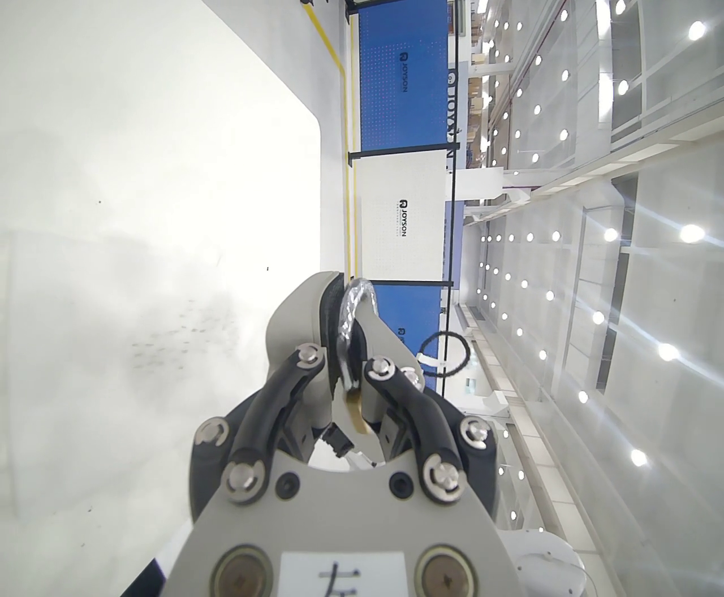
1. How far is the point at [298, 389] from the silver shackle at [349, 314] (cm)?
around 4 cm
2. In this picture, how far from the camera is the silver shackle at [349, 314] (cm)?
around 11 cm
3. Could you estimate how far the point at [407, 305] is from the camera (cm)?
around 316 cm
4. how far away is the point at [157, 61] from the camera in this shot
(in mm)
around 229 mm
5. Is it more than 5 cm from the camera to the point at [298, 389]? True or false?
true
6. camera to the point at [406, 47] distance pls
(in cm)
around 256 cm
